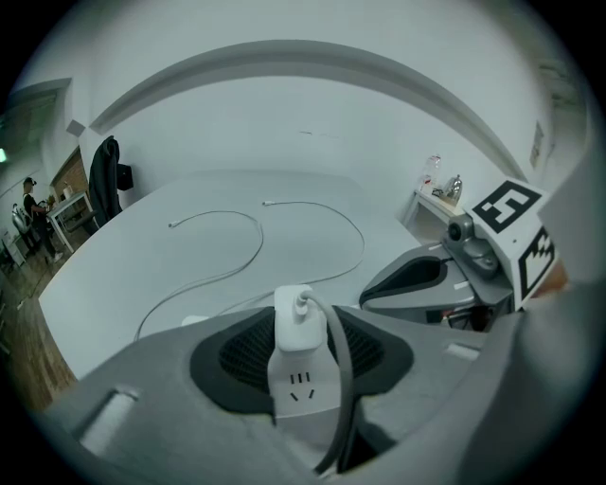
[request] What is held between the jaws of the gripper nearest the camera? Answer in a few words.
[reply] a white charger and power strip
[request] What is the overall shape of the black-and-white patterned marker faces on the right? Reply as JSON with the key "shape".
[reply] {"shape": "square"}
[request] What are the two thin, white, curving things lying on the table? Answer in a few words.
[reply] charging cables
[request] From the surface at 238,205, how far is the charger at 300,319 (cm)? Roughly is fine. Leave out the unit.
[reply] 39
[request] please estimate depth for the surface at 301,318
In cm, please. Roughly is fine. Leave out the unit.
[reply] 10
